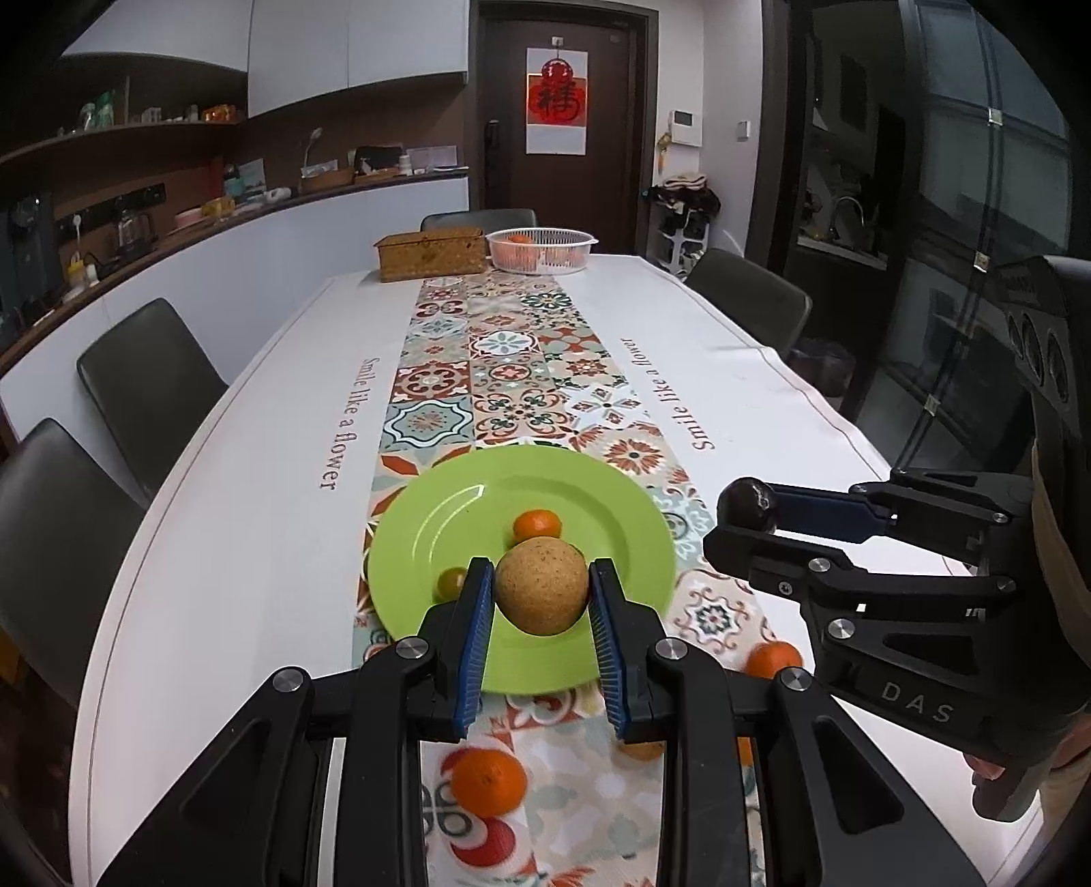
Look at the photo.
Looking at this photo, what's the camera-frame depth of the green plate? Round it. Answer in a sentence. The green plate sits 31 cm from the camera.
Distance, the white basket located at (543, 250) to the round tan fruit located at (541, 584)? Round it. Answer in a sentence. The actual distance between the white basket and the round tan fruit is close to 89 cm.
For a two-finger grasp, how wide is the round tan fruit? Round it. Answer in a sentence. The physical width of the round tan fruit comes out to 3 cm.
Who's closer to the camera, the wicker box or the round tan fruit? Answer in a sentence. In this photo, of the wicker box and the round tan fruit, the one closer to the camera is the round tan fruit.
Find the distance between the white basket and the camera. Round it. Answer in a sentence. From the lens, the white basket is about 84 cm away.
